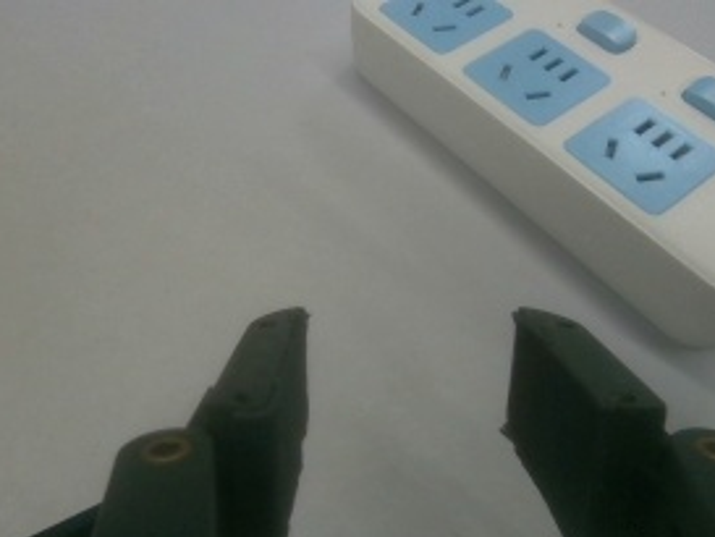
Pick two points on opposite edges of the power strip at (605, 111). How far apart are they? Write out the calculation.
True size ~ 7.5 cm
Endpoints: (523, 209), (669, 37)
Apparent size = sqrt((669 - 523)**2 + (209 - 37)**2) = 226 px
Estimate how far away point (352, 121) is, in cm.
21.0
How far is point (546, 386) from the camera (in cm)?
8.7
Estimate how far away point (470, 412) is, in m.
0.156
